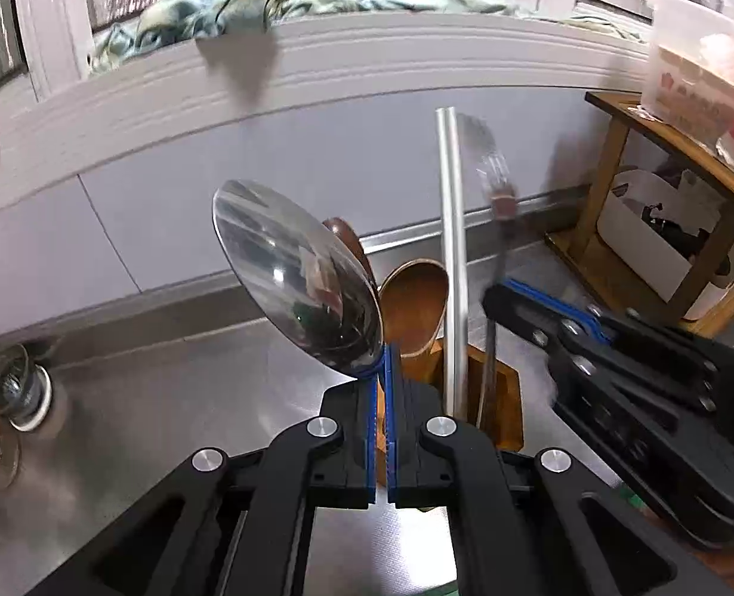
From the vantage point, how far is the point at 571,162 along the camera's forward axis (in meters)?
0.36

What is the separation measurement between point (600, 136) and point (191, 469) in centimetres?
47.4

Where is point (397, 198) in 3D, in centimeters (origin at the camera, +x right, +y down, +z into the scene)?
(2.8, -9.0, 32.4)

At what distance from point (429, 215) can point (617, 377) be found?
0.28m

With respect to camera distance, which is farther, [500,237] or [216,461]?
[500,237]

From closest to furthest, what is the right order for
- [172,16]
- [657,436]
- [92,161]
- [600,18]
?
1. [657,436]
2. [172,16]
3. [92,161]
4. [600,18]

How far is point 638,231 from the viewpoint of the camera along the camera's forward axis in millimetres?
321

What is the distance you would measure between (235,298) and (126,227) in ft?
0.39

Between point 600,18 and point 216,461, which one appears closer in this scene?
point 216,461

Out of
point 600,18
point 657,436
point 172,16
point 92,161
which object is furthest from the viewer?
point 600,18

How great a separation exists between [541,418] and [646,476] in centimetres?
22.2

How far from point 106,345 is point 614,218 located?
0.58 metres

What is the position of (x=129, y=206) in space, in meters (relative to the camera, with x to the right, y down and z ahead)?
(-0.190, -0.068, 0.240)

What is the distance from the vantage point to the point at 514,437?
0.17 meters

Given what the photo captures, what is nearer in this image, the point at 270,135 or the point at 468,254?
the point at 270,135

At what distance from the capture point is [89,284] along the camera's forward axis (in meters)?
0.28

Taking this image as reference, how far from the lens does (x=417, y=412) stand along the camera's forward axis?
8.9 cm

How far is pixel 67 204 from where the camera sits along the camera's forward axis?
0.21m

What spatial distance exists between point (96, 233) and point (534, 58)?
409 mm

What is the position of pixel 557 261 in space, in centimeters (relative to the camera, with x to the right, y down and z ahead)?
(22.0, -3.9, 38.4)

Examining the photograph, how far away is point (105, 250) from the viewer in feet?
0.85

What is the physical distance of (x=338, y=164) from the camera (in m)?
0.28

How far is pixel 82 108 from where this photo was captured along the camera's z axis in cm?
17.1
